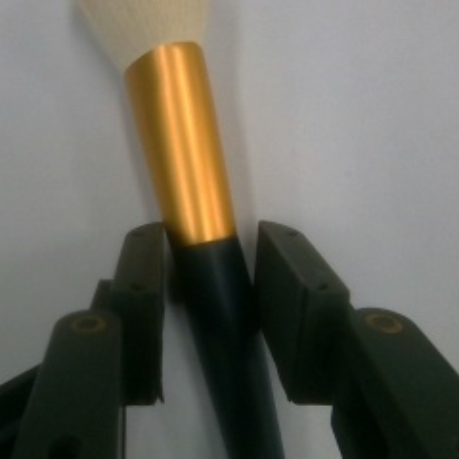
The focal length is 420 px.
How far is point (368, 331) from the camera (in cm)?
6.4
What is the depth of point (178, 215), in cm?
8.8
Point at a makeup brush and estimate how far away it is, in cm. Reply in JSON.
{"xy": [148, 31], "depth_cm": 8.5}
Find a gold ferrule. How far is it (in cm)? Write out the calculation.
Pixel: (167, 77)
Endpoints: (160, 47), (200, 242)
Size in the image = sqrt((200 - 160)^2 + (242 - 47)^2) = 199 px
Physical size: about 4.1 cm
Distance = focal length * physical size / size in the image = 420 * 4.1 / 199 = 8.7 cm
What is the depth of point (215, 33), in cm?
11.8
